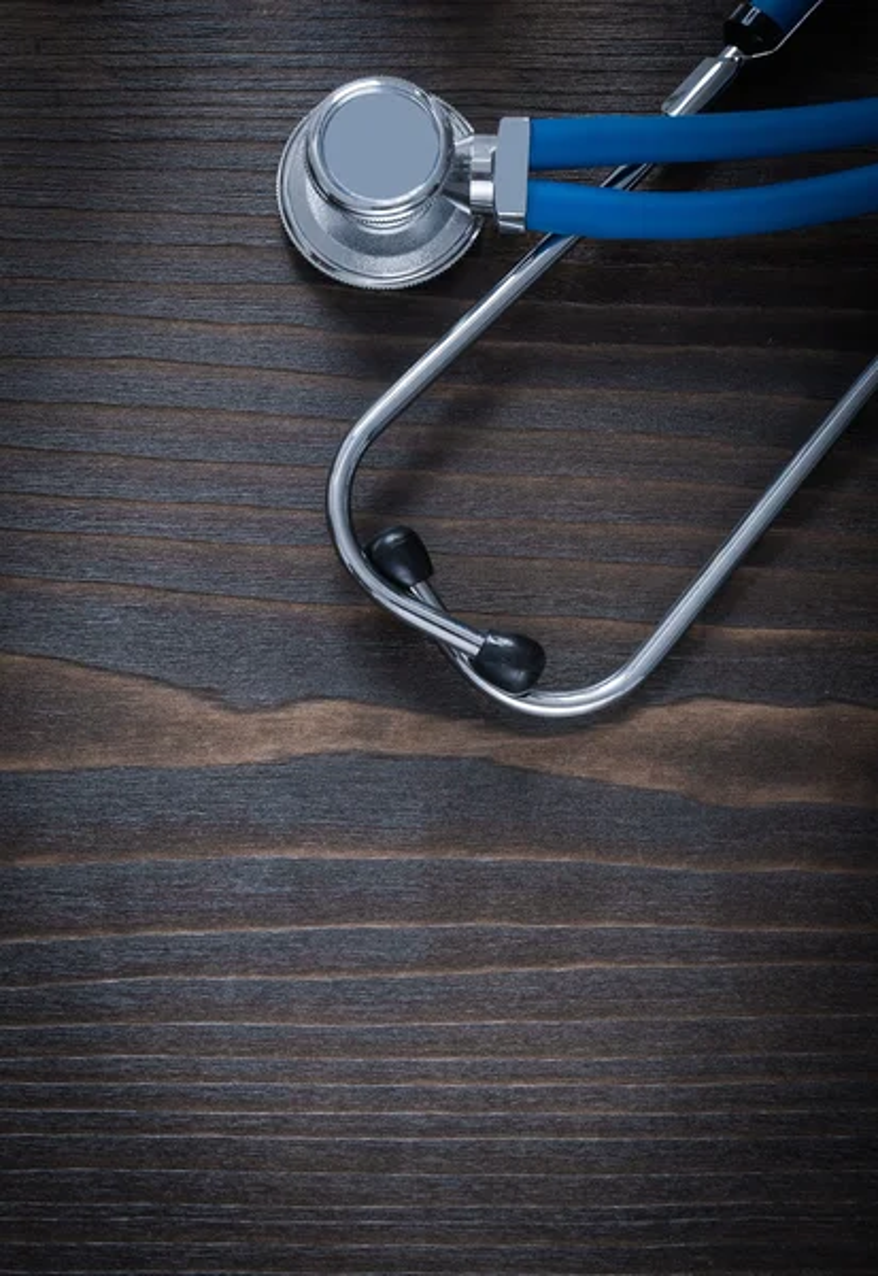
Could you estimate how far the chrome chest piece is from the camera (cm)?
Answer: 52.4 cm
Along the viewing direction, how far away is the surface at (413, 1092) (cm)?
Answer: 52.0 cm
Estimate the camera's range to the chrome tubing near (453, 351). Measure in cm.
Answer: 52.7 cm
How far does the camera sit from the surface at (749, 813) (cm)?
Answer: 53.2 cm
Let me know the depth of the surface at (86, 634). Measure in cm.
Answer: 53.9 cm
Estimate the distance from the camera to the surface at (56, 454). Measure in cm.
Answer: 54.9 cm
